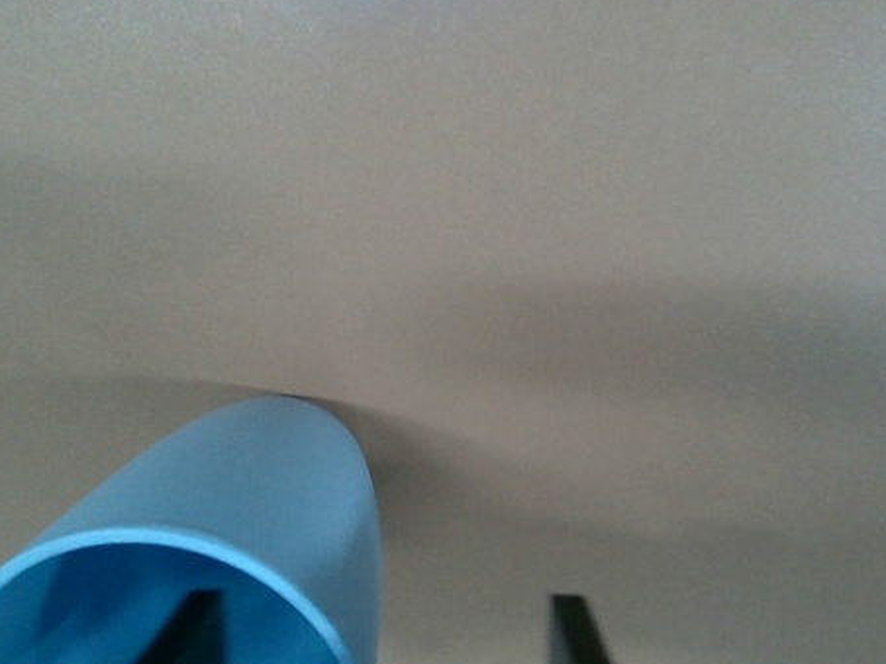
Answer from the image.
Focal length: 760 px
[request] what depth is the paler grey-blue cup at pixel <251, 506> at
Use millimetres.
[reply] 142 millimeters, roughly.
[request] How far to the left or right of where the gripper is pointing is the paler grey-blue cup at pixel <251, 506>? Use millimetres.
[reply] Probably 25 millimeters to the left.
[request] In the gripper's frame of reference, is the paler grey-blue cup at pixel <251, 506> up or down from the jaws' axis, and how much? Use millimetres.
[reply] Jog 33 millimeters up.
